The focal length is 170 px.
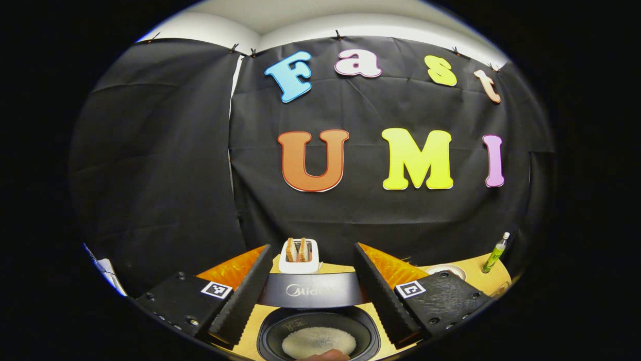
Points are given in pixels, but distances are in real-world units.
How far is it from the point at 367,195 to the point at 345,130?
329 mm

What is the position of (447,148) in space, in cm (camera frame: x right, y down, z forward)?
(57.5, -16.3, 56.4)

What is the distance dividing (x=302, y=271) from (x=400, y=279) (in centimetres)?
37.7

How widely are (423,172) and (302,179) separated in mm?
535

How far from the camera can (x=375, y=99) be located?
2.025 feet

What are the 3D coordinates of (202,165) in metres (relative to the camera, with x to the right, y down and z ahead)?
(-0.552, -0.081, 0.622)

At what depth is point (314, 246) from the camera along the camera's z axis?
20.69 inches

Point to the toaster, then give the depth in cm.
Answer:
[299,257], 45.8 cm

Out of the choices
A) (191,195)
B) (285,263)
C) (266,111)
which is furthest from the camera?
(266,111)

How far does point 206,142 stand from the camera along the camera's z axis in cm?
63.0

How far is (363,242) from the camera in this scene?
683 millimetres

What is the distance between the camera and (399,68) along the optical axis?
54.5 centimetres

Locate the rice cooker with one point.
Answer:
(319,333)

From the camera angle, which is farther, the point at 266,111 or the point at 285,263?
the point at 266,111

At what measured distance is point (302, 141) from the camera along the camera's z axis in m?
0.692

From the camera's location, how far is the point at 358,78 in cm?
60.9

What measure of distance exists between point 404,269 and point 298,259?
439 mm

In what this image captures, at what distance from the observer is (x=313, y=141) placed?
0.688 meters

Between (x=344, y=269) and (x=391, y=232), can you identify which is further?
(x=391, y=232)

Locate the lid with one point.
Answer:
[312,291]
